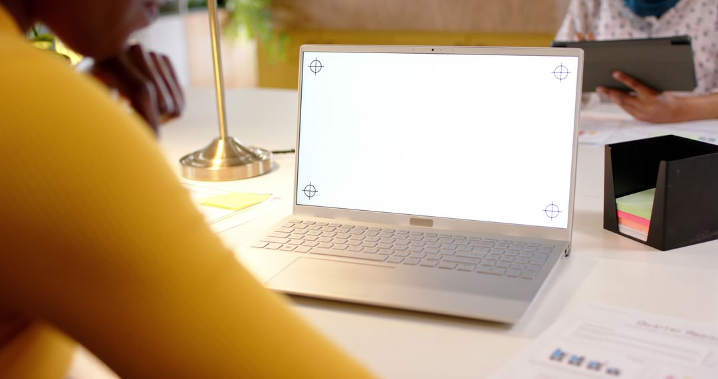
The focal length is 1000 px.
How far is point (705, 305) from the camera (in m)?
0.999
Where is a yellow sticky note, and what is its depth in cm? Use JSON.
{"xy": [235, 200], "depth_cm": 133.4}
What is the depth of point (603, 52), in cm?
173.2
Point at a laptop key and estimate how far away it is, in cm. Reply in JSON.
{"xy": [348, 254], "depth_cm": 109.7}
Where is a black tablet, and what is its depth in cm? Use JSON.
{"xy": [637, 62], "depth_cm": 173.2}
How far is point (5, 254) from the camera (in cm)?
71.0
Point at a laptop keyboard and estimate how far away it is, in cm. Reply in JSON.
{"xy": [409, 247], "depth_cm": 110.7}
